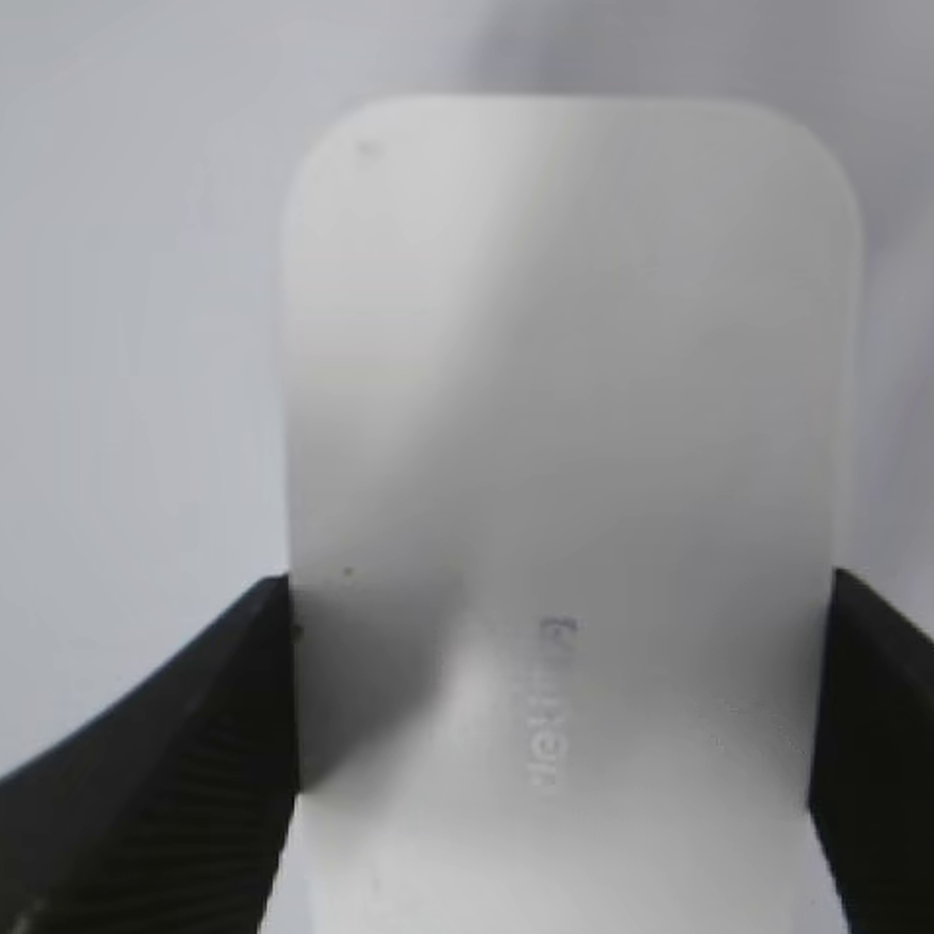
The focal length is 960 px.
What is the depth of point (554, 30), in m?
0.177
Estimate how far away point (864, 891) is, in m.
0.099
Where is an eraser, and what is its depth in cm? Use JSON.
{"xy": [566, 452], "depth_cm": 10.7}
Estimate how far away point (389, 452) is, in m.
0.107
